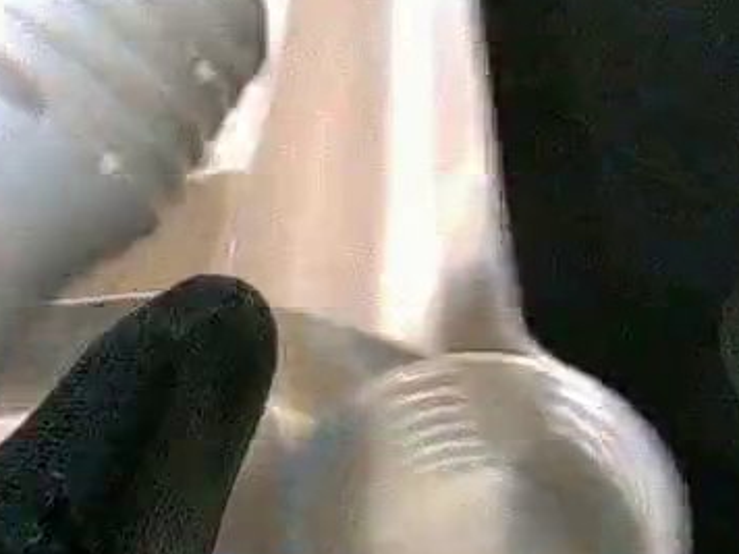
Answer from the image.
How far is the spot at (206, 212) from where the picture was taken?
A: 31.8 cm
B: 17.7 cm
B
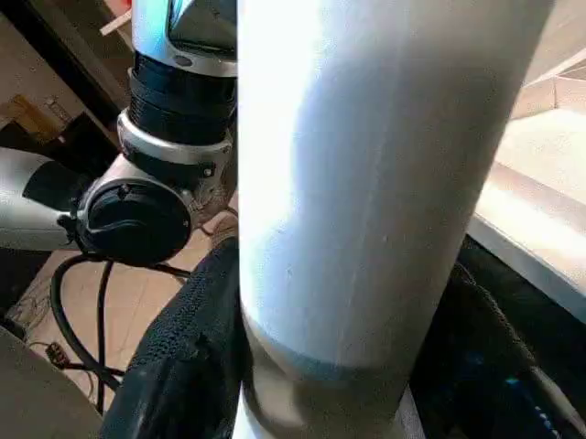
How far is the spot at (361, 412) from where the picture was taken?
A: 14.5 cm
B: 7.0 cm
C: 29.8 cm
B
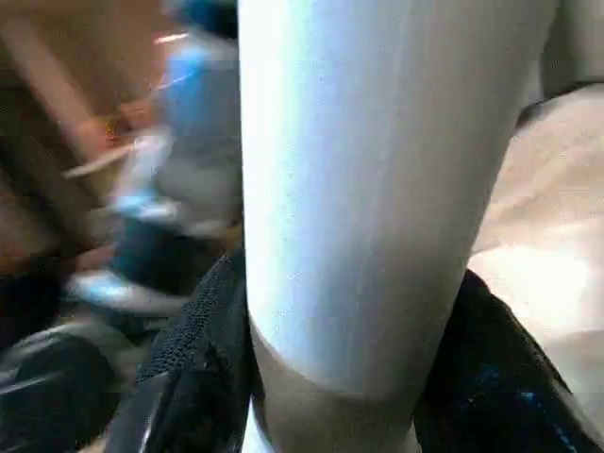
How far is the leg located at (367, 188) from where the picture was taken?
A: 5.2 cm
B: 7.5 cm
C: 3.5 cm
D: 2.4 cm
A
